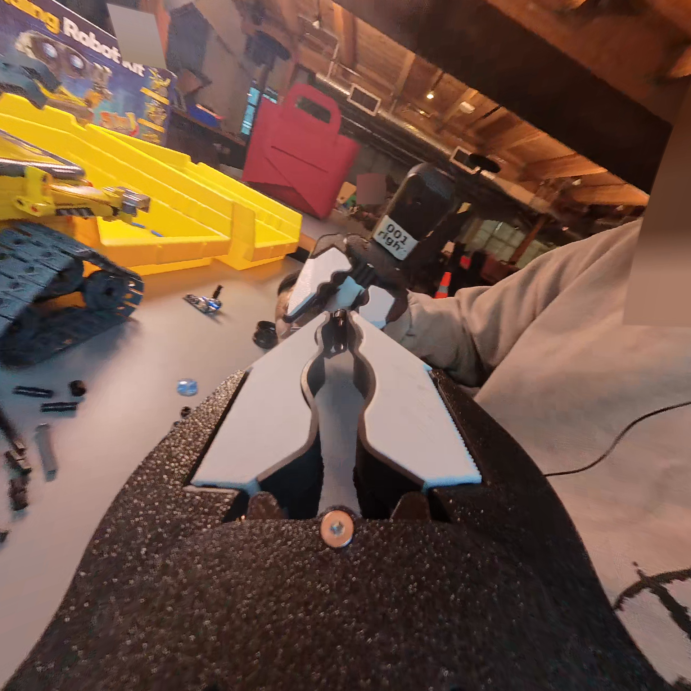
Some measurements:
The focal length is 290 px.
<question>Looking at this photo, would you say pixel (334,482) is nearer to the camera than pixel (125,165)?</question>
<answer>yes</answer>
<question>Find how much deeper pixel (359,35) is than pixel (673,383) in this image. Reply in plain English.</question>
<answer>The range offset of pixel (359,35) beyond pixel (673,383) is 447.6 centimetres.</answer>
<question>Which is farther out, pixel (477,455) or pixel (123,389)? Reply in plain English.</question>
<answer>Of pixel (477,455) and pixel (123,389), the more remote from the camera is pixel (123,389).</answer>
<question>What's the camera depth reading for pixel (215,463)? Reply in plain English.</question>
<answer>From the viewpoint of this photo, pixel (215,463) is 6.7 centimetres away.</answer>
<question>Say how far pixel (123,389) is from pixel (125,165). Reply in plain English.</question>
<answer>The Euclidean distance from pixel (123,389) to pixel (125,165) measures 41.1 centimetres.</answer>
